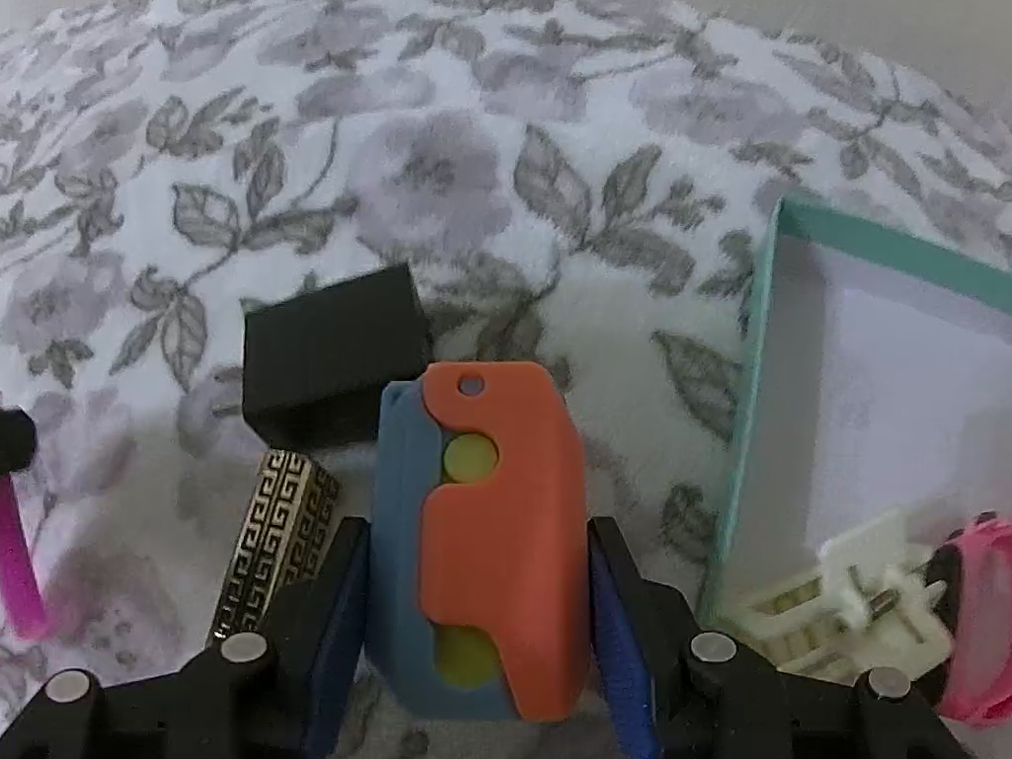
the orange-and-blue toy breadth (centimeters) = 4
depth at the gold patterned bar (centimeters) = 14
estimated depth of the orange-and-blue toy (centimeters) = 10
